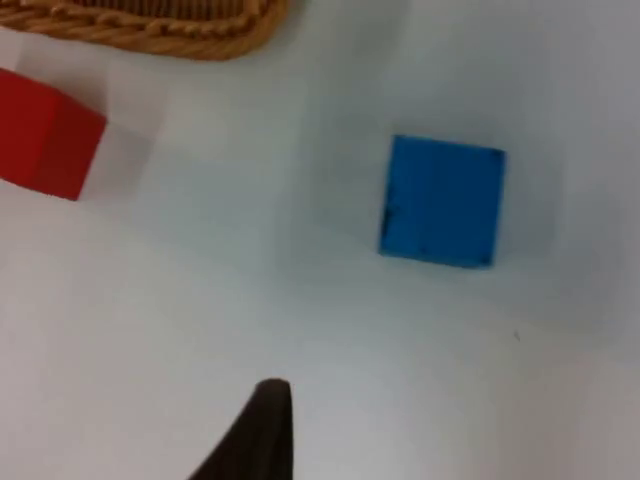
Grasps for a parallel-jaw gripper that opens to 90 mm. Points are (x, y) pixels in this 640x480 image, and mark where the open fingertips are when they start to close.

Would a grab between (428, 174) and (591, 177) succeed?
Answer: No

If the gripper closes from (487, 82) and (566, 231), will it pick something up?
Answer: No

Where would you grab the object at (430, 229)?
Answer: [[360, 202], [511, 219]]

